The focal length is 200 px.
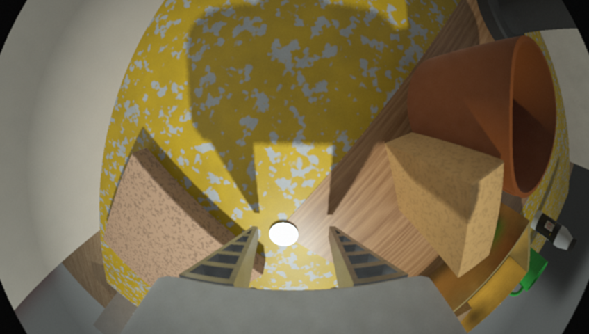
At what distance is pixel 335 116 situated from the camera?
13.5 centimetres

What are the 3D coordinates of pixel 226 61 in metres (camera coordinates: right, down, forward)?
(-0.050, -0.077, 0.124)

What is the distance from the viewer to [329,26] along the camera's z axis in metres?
0.12

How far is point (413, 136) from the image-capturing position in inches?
4.95

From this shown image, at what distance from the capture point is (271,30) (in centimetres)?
11.7

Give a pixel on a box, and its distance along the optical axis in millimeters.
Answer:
(448, 195), 73 millimeters

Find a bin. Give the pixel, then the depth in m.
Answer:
(481, 272), 0.123 m

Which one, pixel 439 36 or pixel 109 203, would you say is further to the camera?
pixel 109 203

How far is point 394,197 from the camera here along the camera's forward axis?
6.00 inches

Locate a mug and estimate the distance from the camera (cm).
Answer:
[480, 108], 5.9 cm

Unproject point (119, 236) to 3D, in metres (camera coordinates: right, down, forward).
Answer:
(-0.198, 0.079, 0.148)

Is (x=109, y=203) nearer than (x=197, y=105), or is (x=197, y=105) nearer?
(x=197, y=105)

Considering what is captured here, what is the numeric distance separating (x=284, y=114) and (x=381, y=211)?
11.4 centimetres

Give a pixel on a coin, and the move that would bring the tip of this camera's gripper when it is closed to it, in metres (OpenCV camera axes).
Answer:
[283,233], offset (-0.008, 0.006, 0.014)

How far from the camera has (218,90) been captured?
0.13 m

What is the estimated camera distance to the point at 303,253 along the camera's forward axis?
169 millimetres

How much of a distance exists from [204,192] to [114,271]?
28.6 centimetres

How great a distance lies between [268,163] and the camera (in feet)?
0.48

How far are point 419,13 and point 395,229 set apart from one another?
0.20m

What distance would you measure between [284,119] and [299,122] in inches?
0.42
